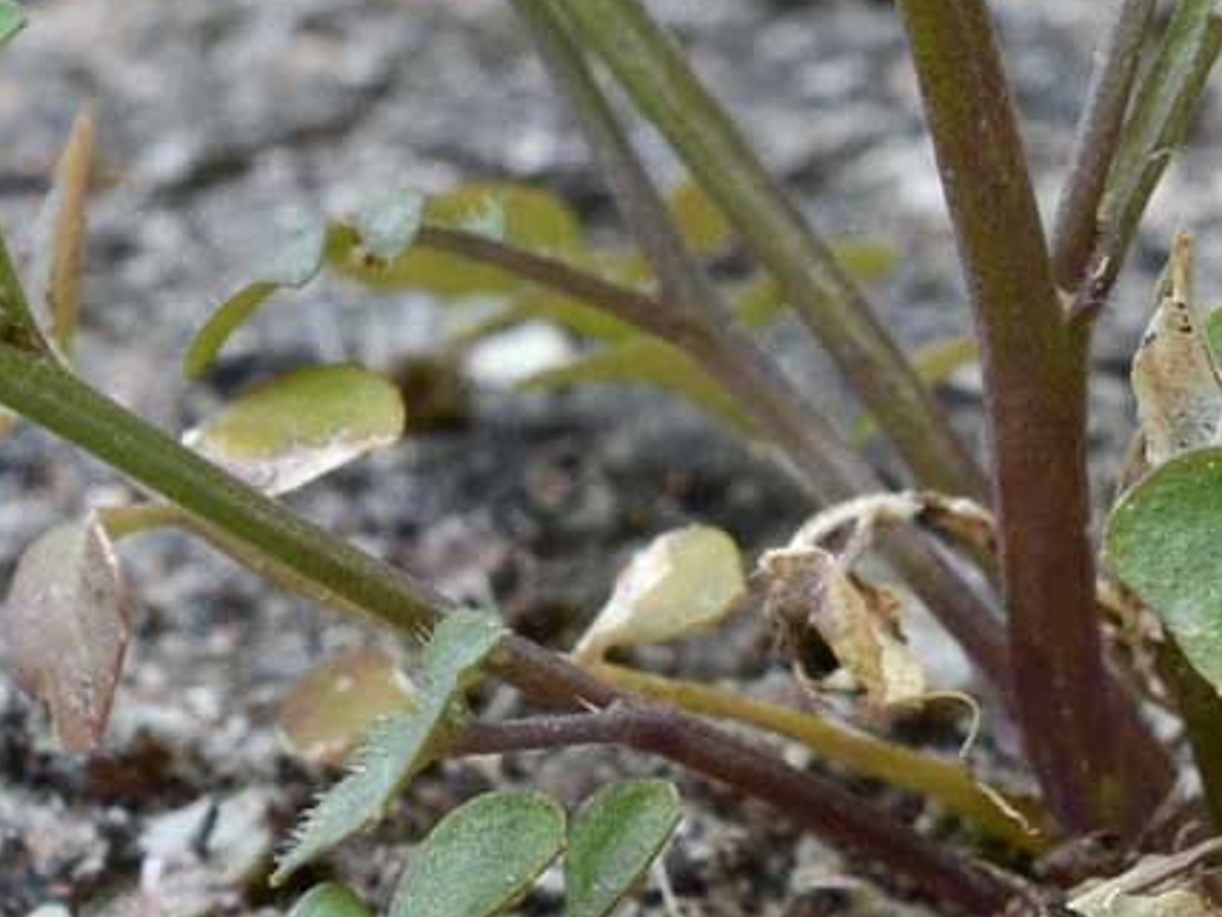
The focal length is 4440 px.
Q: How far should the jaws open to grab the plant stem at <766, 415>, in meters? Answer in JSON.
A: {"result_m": 0.002}
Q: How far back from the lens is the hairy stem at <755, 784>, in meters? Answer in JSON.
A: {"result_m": 0.150}
